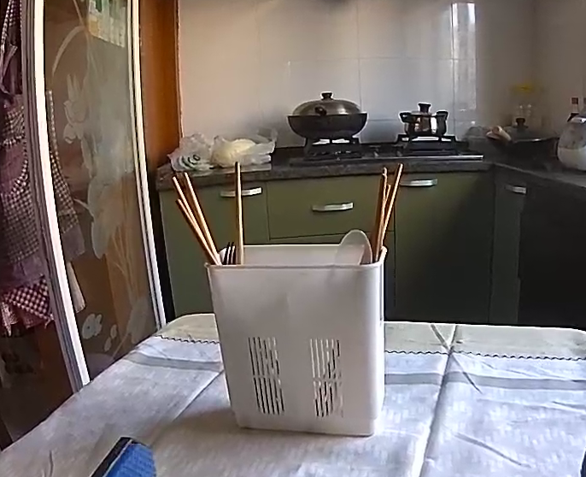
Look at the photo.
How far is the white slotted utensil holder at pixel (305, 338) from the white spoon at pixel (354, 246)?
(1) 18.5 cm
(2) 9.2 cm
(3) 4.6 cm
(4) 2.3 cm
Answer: 2
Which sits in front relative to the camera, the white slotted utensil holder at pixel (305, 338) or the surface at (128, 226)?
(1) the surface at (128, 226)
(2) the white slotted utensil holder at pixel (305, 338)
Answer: 2
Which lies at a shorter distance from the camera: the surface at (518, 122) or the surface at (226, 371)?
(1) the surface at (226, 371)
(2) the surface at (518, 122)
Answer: 1
